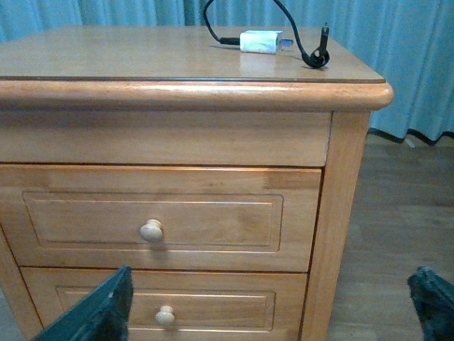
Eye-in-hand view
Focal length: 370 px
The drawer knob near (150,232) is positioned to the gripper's left.
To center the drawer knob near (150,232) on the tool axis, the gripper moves 105 millimetres to the left and 183 millimetres down.
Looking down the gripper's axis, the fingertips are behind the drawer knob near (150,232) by 269 millimetres.
